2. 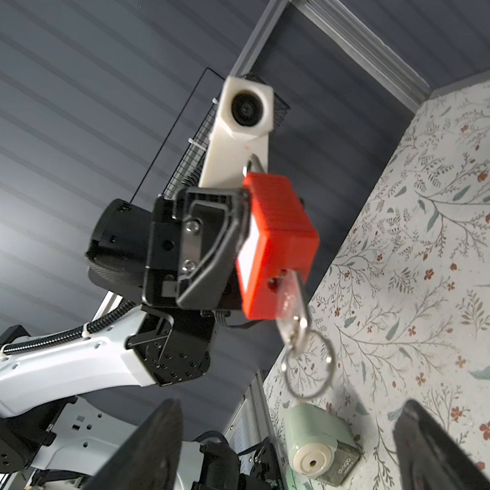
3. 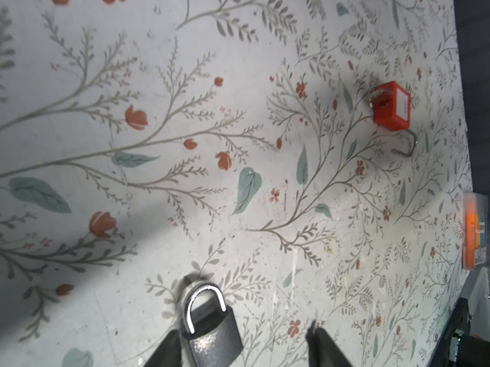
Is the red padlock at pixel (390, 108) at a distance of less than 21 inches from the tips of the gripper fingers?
yep
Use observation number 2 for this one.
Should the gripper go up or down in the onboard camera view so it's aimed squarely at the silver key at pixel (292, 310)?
up
